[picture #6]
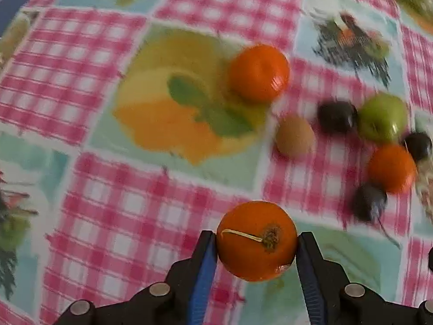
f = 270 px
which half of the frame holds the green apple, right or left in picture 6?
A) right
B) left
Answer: A
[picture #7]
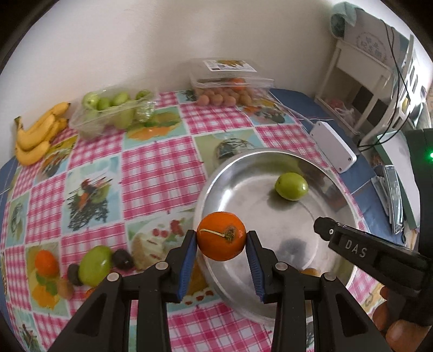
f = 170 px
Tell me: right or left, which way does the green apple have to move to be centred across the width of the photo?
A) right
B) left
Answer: A
